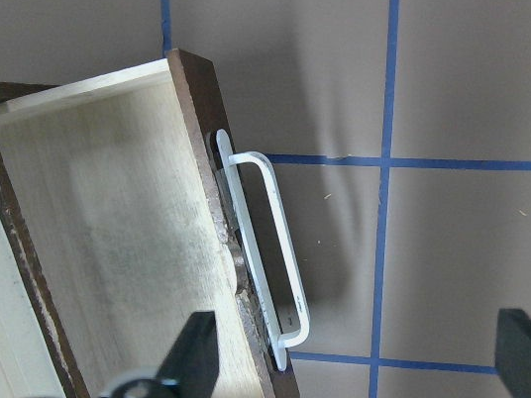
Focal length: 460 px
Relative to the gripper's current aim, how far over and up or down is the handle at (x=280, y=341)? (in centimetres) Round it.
left 5, down 12
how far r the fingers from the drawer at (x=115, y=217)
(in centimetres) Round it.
32
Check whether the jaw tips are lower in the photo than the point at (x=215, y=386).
no
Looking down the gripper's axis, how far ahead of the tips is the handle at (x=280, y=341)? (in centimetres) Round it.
21
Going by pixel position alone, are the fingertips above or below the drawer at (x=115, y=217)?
below
